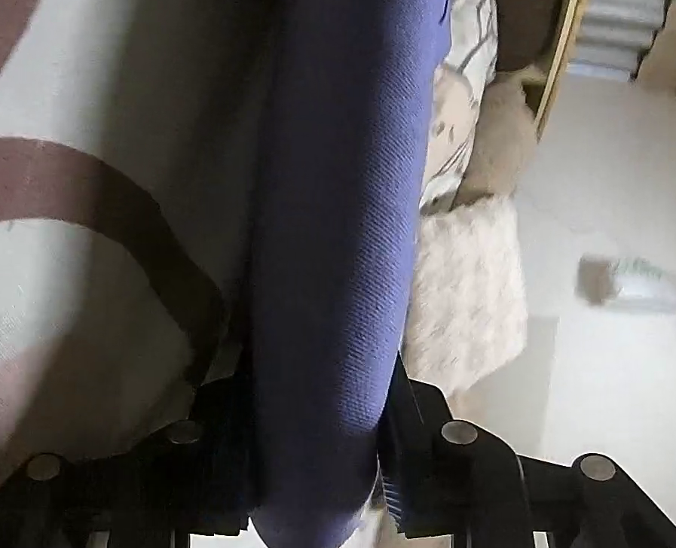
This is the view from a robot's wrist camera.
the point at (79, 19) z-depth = 56 mm.
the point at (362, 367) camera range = 84 mm.
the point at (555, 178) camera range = 1314 mm.
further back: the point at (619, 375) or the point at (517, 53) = The point at (619, 375).
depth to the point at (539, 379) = 1208 mm.
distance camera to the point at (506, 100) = 1012 mm.
